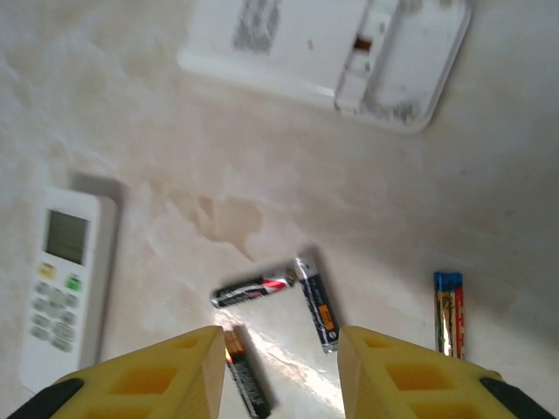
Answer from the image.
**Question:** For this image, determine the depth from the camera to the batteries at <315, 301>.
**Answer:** Approximately 14.7 cm

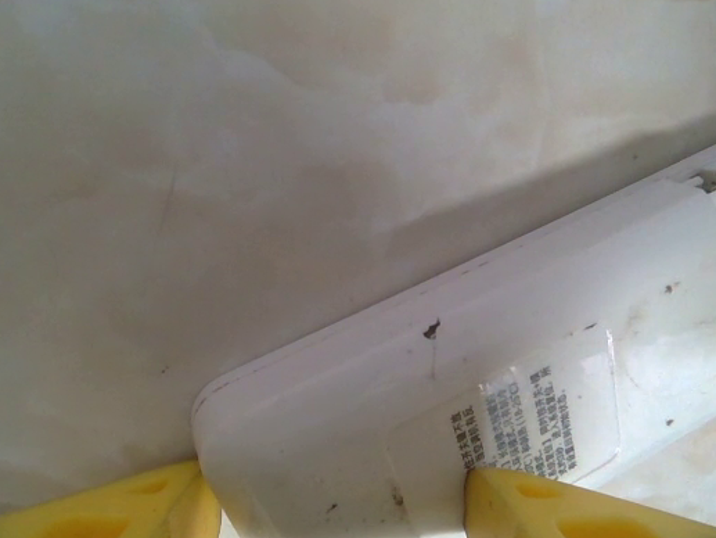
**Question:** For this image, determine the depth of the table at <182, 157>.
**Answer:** Approximately 7.4 cm

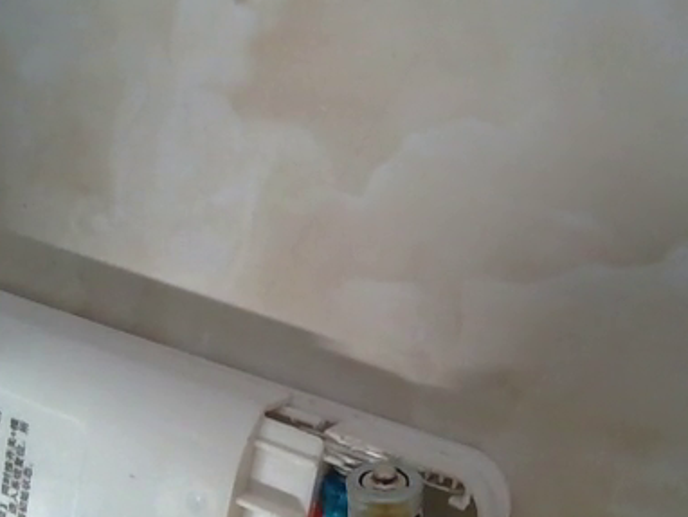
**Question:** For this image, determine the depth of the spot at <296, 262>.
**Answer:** Approximately 11.5 cm

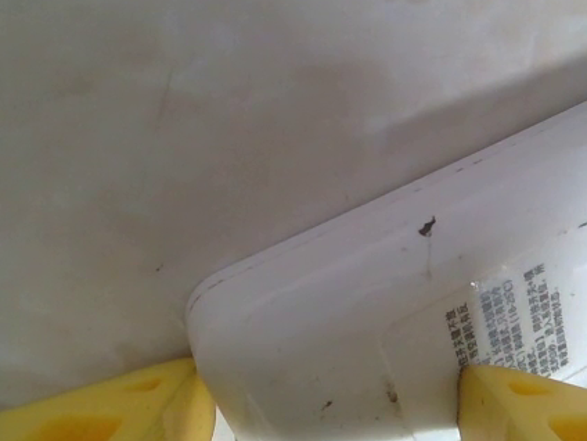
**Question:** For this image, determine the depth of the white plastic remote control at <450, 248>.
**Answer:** Approximately 8.0 cm

